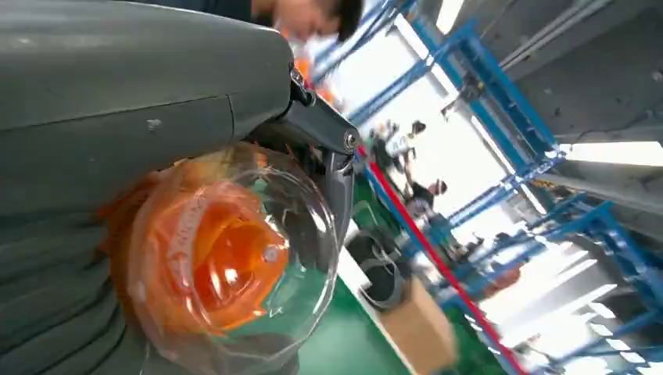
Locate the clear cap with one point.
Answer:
(235, 258)

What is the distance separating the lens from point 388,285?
0.981 m

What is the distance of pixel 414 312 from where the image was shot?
3.156 ft
